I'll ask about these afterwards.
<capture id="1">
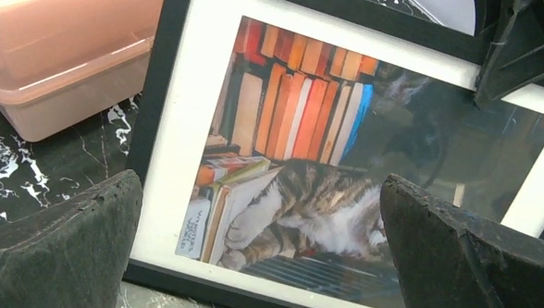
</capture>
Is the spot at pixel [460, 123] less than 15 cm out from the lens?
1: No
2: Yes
1
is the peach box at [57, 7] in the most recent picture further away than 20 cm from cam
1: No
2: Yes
2
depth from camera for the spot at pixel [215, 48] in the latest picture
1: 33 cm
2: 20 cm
1
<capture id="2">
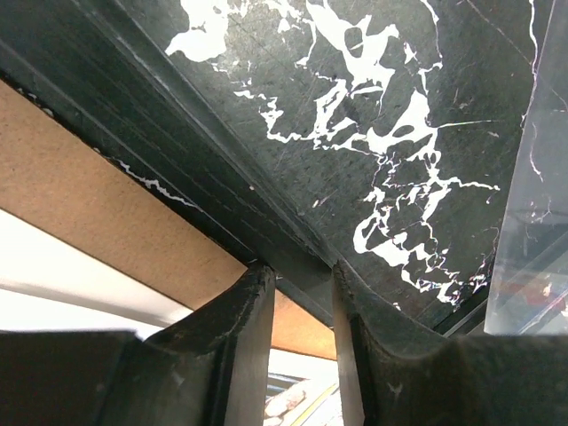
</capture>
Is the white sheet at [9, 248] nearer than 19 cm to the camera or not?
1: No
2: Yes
2
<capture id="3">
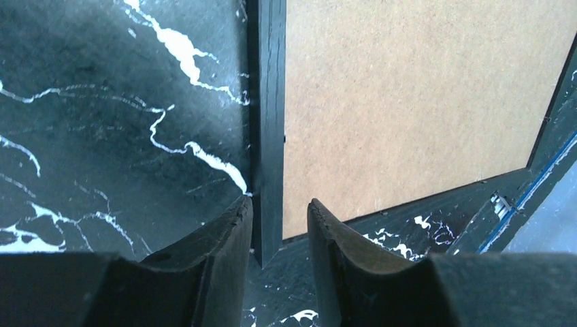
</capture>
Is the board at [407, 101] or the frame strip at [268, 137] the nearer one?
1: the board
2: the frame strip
2
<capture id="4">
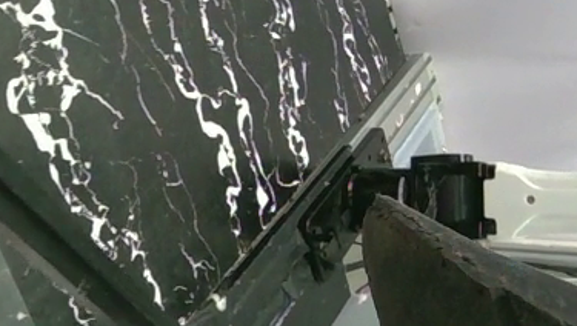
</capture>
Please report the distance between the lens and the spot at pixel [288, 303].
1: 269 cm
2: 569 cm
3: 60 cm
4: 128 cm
3
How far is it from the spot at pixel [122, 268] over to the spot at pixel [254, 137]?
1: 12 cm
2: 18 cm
2
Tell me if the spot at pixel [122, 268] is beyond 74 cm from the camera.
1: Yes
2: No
2
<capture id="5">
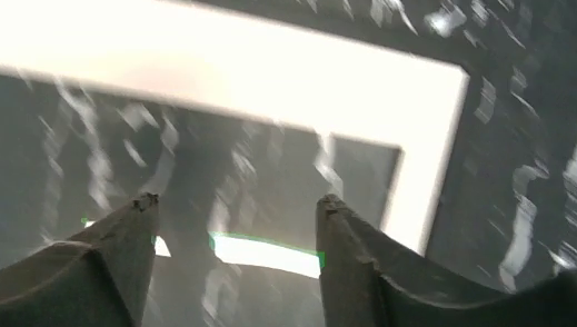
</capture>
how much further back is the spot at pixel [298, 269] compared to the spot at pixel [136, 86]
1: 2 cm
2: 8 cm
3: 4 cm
3
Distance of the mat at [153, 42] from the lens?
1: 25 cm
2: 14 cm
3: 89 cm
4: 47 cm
1
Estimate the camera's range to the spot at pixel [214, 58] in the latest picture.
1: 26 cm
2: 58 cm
1
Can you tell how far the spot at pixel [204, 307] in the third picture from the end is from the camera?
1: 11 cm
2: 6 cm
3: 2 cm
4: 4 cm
2
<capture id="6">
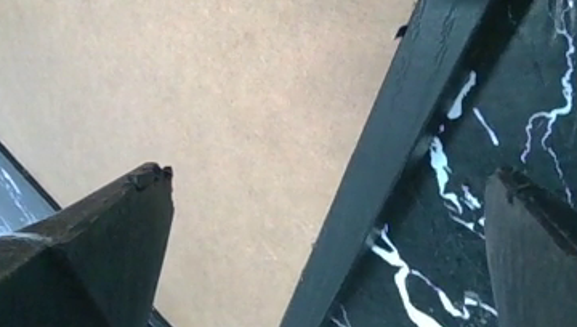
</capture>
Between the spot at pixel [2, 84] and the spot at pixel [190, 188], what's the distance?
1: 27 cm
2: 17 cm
2
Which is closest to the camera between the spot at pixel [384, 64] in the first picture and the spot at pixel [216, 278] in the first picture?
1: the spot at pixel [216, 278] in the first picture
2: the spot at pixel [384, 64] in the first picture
2
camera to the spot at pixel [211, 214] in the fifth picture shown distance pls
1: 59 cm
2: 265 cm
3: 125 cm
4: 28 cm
4
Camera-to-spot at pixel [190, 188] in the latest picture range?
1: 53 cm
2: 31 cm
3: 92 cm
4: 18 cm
2
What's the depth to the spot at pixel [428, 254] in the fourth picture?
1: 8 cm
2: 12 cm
2
